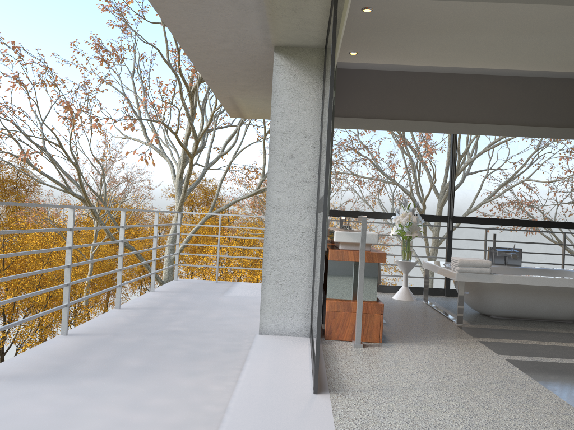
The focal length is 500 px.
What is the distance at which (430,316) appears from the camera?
5.16m

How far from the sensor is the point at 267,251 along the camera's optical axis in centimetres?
396

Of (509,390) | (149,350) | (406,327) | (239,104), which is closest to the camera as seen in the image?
(509,390)

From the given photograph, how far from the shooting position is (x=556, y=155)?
27.3 ft

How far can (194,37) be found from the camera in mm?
3884

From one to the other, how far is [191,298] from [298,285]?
6.36 feet

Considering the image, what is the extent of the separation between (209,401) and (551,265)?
7.30 meters

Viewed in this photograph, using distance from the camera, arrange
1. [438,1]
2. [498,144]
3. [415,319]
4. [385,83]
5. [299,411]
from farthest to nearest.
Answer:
1. [498,144]
2. [385,83]
3. [415,319]
4. [438,1]
5. [299,411]

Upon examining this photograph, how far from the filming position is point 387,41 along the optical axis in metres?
5.05

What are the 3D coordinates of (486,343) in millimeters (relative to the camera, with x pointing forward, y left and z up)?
(4066, -1634, -1093)

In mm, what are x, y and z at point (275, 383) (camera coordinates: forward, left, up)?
(2819, 65, -983)

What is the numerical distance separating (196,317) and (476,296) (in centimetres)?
286

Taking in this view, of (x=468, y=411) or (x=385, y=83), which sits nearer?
(x=468, y=411)

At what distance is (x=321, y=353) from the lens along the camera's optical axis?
138 inches

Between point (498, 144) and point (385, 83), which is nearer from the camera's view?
point (385, 83)

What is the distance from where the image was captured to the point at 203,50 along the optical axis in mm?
4191

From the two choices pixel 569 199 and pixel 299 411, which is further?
pixel 569 199

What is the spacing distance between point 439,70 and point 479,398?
193 inches

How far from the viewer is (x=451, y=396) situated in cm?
276

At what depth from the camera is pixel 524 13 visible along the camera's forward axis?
4218 mm

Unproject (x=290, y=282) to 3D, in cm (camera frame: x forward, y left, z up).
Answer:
(395, -2, -58)

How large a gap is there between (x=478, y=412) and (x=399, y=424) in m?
0.50

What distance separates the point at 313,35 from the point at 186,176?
13.7 metres
